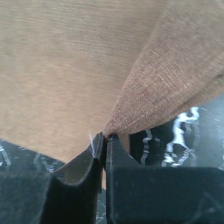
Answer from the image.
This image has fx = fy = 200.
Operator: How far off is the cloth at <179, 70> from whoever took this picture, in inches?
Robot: around 6.8 inches
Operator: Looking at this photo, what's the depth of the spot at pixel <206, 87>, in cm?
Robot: around 18.6 centimeters
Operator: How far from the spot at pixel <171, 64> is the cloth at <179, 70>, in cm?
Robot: around 0.8 centimeters
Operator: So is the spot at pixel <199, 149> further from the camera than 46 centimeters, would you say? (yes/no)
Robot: no
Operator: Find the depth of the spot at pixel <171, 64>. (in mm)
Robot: around 173 millimeters
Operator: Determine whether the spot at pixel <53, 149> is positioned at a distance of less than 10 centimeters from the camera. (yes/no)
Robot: no
